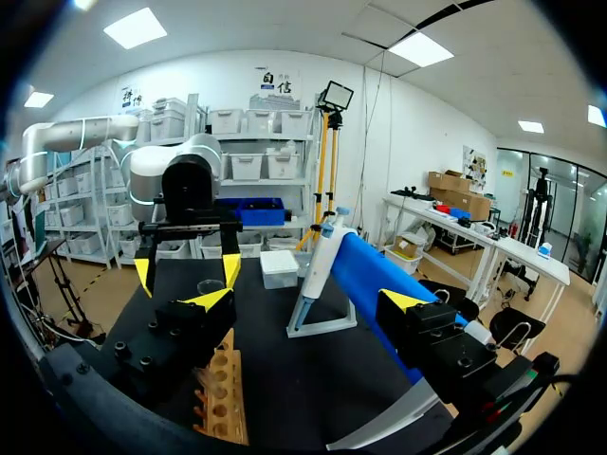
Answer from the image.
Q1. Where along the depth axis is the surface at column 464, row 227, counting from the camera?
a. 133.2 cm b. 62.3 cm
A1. a

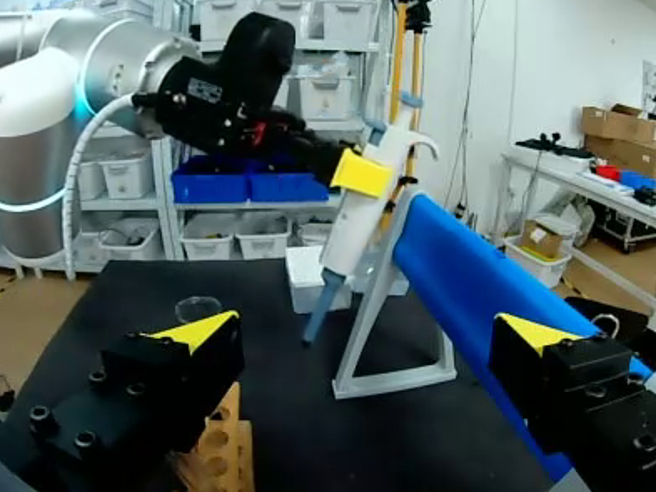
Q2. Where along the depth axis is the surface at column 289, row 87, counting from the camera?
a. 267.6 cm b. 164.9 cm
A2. b

